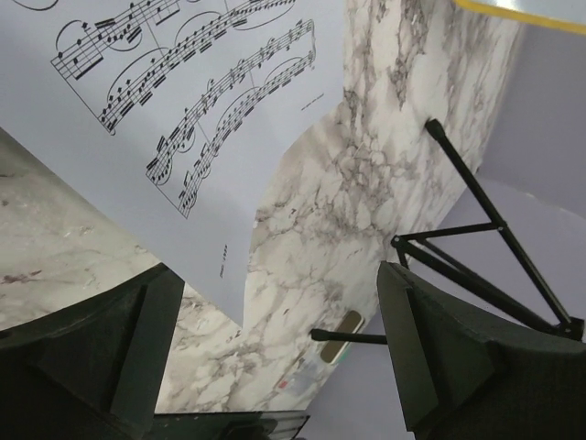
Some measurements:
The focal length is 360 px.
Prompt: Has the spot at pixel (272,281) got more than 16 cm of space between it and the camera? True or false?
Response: True

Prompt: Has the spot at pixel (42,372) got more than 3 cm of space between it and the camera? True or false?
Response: True

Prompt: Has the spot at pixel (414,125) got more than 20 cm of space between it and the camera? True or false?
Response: True

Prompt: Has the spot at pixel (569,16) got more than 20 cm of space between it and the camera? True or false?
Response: True

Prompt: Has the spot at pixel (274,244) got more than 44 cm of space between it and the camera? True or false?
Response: False

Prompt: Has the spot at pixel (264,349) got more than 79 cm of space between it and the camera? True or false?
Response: False

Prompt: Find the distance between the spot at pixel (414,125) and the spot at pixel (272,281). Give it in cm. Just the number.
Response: 25.1

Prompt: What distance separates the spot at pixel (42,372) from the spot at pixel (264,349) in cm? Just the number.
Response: 38.3

